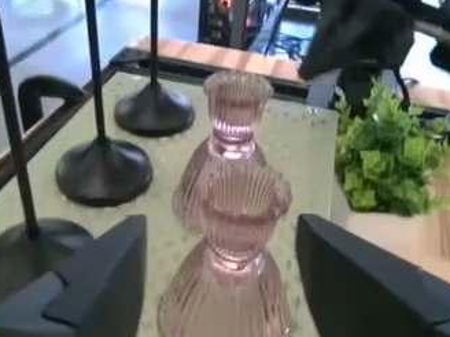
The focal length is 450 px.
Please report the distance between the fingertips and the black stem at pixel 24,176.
14.2 cm.
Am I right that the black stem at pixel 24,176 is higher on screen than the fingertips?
Yes.
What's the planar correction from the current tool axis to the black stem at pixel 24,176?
9.0 cm to the left, 2.7 cm down.
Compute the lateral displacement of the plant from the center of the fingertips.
16.8 cm to the right.
